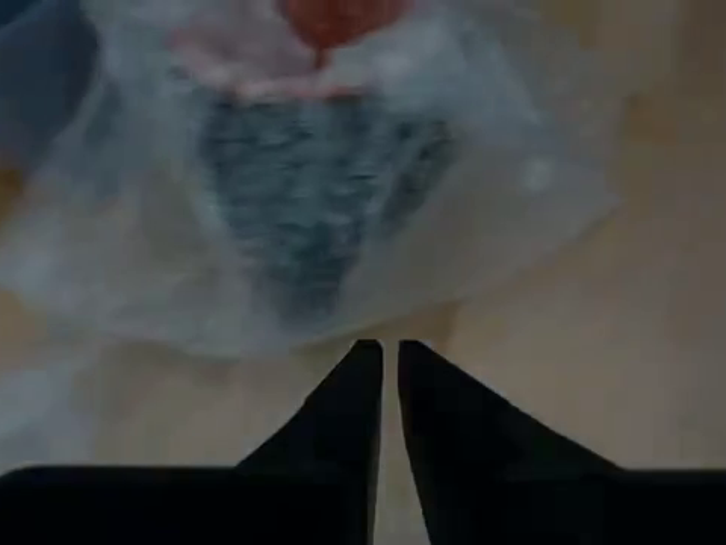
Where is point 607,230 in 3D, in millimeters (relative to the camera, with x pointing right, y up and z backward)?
(114, 19, -234)

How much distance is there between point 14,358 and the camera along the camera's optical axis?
0.701 feet

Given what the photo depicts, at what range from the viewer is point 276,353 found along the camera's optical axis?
209 millimetres

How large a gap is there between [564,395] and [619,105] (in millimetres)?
173

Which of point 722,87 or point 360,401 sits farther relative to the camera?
point 722,87

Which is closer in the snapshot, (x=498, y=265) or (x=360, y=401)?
(x=360, y=401)

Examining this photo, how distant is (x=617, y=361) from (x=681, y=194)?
0.323 feet

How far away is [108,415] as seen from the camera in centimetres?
19.8

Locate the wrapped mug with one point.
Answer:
(306,197)

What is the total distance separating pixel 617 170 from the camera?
25.2 centimetres

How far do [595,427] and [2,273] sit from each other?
28.1 cm

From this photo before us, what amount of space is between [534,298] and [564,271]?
0.021m

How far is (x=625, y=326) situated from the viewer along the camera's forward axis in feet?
0.688

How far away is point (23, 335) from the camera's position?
0.220 metres

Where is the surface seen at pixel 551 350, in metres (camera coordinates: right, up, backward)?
(0.078, -0.032, -0.205)

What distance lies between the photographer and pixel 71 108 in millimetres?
216

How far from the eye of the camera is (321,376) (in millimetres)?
203
